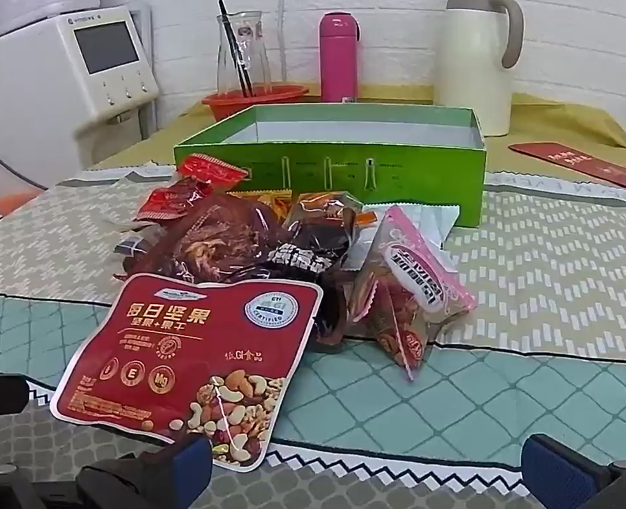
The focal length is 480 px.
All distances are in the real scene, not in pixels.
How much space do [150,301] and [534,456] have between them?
227 millimetres

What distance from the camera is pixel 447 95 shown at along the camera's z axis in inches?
29.05

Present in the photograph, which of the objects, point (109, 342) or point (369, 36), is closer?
point (109, 342)

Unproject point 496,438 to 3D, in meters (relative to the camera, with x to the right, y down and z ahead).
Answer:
(0.082, 0.082, 0.195)

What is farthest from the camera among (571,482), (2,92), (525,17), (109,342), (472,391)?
(2,92)

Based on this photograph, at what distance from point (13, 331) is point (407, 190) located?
33.0 centimetres

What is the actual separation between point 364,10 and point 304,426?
0.797 meters

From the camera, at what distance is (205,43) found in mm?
909

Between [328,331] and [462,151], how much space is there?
198 mm

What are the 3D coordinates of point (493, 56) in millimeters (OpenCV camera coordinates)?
(269, -318, 674)

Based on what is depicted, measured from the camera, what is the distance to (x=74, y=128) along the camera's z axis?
0.794m

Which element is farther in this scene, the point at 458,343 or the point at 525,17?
the point at 525,17

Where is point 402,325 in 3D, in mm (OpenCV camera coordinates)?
(45, 35, 240)

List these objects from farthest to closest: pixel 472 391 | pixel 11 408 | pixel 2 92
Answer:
pixel 2 92 > pixel 472 391 > pixel 11 408

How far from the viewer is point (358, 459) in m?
0.193

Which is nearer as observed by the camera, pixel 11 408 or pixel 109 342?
pixel 11 408

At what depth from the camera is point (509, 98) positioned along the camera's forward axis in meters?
0.714

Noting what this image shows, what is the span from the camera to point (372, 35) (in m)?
0.822

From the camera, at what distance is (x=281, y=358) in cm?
23.6

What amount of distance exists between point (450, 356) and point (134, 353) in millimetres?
170

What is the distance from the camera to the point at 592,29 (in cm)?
69.3

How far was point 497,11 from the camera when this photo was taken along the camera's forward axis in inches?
25.59

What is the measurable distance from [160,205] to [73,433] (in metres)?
0.207
